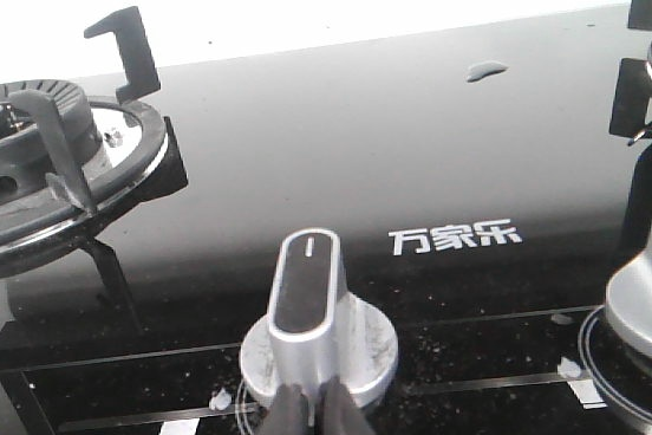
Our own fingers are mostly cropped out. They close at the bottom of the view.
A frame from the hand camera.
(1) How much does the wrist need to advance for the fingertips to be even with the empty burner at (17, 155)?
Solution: 7.4in
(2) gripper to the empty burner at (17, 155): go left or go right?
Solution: left
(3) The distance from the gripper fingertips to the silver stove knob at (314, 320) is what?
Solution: 0.9in
